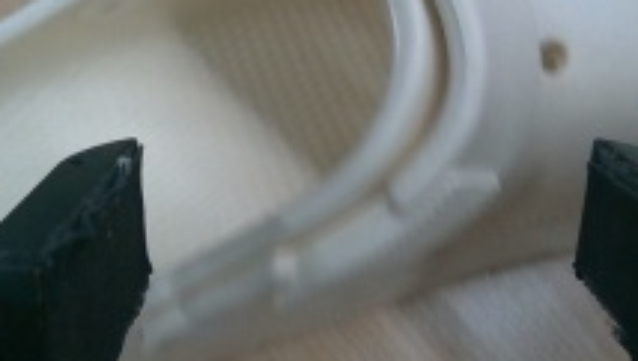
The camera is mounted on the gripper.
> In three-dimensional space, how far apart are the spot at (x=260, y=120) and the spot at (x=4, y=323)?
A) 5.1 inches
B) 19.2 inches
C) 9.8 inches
A) 5.1 inches
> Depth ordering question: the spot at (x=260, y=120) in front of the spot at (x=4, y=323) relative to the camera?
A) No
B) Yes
A) No
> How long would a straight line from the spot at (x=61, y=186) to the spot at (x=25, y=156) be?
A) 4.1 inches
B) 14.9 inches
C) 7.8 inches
A) 4.1 inches
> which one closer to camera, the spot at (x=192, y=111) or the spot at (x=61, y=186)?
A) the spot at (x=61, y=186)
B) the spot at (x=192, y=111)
A) the spot at (x=61, y=186)
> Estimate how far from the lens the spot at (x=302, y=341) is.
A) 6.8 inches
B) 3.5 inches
A) 6.8 inches
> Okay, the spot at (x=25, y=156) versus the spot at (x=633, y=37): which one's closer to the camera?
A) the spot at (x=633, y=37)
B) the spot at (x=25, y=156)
A) the spot at (x=633, y=37)
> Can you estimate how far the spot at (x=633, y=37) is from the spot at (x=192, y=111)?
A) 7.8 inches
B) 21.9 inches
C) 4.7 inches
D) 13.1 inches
C) 4.7 inches
